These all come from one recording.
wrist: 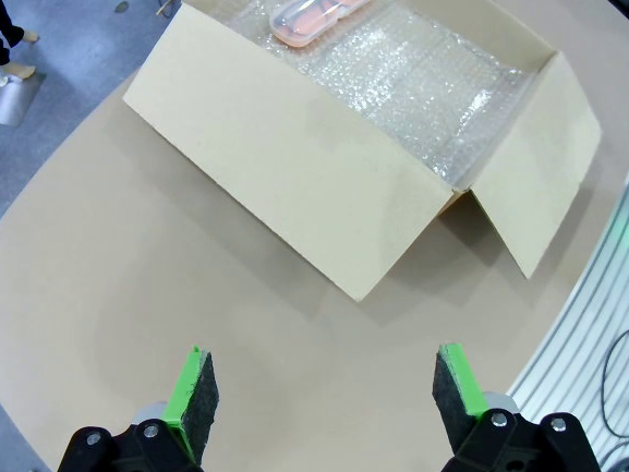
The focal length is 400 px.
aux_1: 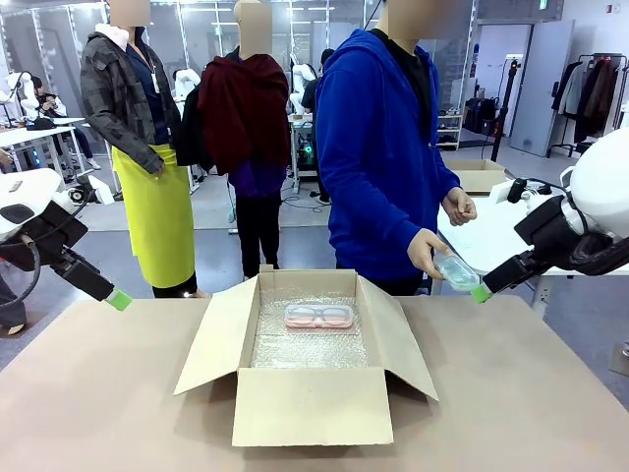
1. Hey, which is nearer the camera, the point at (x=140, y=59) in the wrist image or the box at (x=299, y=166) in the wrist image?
the box at (x=299, y=166) in the wrist image
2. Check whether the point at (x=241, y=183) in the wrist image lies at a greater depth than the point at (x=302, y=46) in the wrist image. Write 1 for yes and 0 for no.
0
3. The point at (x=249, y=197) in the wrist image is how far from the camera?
~36.4 centimetres
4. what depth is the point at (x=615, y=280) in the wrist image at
~55.2 centimetres
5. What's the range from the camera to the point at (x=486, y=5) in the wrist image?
~39.2 centimetres
